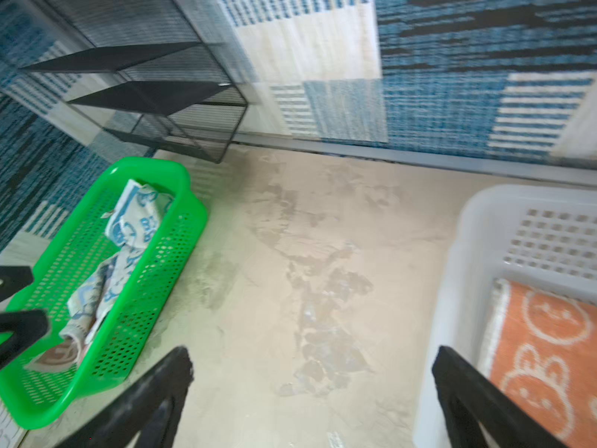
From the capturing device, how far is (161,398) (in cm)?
8.0

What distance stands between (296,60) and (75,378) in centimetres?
49.1

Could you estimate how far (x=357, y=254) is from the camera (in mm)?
352

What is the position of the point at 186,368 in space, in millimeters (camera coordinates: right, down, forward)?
(-41, 49, 95)

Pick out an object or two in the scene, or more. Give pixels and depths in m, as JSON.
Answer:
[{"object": "orange towel", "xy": [578, 369], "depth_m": 0.203}]

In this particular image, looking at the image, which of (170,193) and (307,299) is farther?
(170,193)

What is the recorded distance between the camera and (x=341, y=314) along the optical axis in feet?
1.075

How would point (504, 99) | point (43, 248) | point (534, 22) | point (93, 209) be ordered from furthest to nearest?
point (43, 248) > point (93, 209) > point (504, 99) > point (534, 22)

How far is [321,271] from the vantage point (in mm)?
363

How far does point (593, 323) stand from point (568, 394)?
0.201ft

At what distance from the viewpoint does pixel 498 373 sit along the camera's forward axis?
0.724 ft

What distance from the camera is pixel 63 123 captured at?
0.591 meters

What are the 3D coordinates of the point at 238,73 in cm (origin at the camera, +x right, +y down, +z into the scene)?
(-10.4, -24.9, 45.0)

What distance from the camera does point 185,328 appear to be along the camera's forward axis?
41.6 cm

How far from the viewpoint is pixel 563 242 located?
212 mm

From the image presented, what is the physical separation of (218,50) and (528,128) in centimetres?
46.7

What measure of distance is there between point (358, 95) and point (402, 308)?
28.9 cm

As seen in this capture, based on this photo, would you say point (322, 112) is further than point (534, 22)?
Yes
